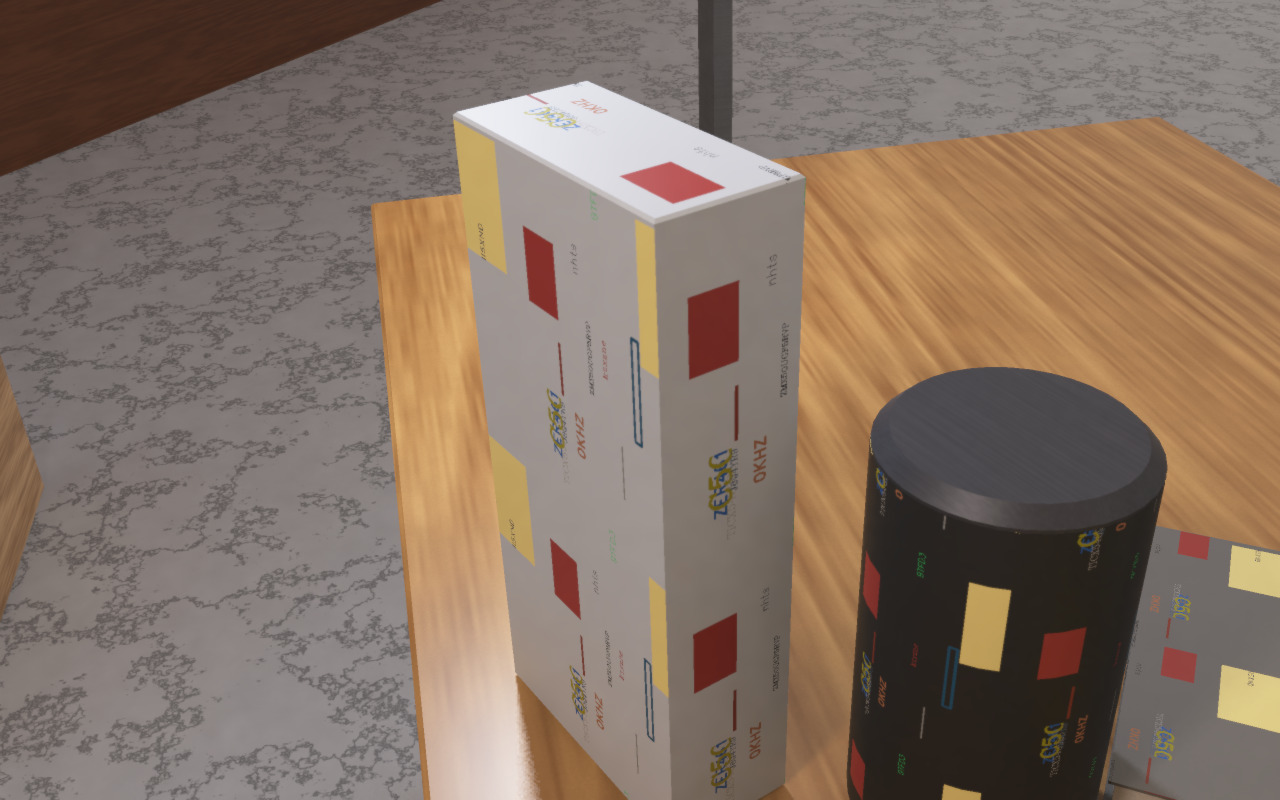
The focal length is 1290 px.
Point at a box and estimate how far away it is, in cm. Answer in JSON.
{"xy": [641, 428], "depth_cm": 28.5}
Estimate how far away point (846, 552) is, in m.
0.455
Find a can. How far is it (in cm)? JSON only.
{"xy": [998, 586], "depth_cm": 27.9}
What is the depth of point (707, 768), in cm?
34.0
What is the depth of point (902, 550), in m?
0.292
